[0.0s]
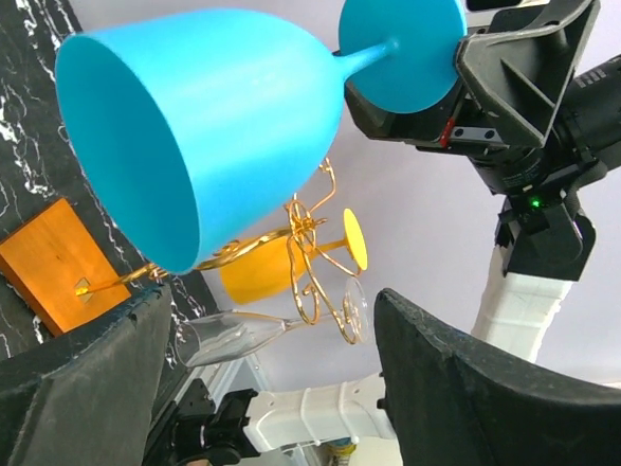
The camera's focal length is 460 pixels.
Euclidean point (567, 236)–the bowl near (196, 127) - 34.0 cm
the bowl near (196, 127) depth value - 11.6 cm
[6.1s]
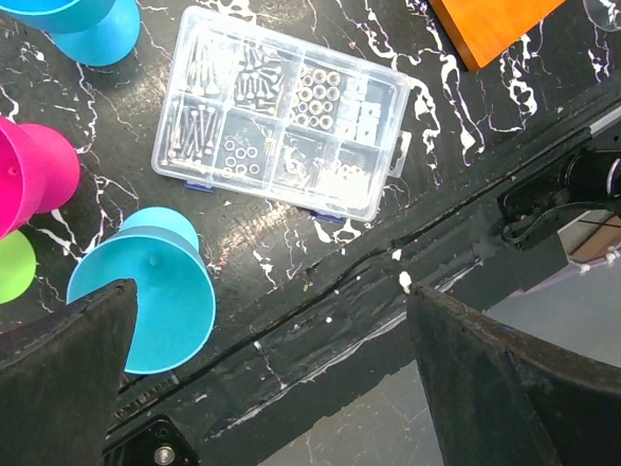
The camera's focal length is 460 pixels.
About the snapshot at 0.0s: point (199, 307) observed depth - 80.7 cm
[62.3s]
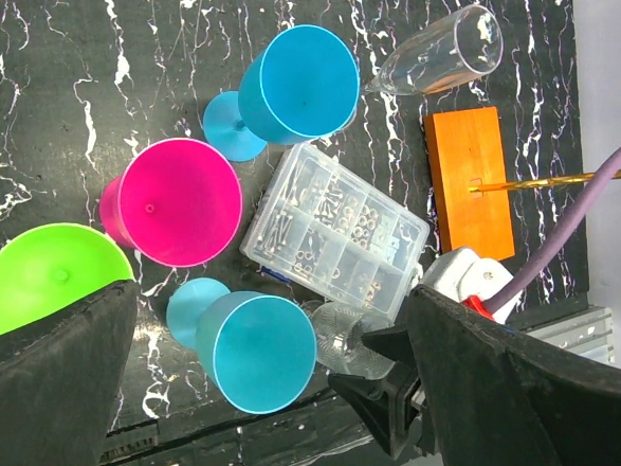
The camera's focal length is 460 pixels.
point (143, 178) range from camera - 33.9 cm
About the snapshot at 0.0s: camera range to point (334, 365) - 92.1 cm
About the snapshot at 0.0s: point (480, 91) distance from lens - 23.3 cm
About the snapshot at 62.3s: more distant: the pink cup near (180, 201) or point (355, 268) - point (355, 268)
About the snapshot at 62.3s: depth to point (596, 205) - 80.6 cm
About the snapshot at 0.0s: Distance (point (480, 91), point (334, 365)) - 76.6 cm
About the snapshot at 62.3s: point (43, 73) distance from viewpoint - 39.1 cm
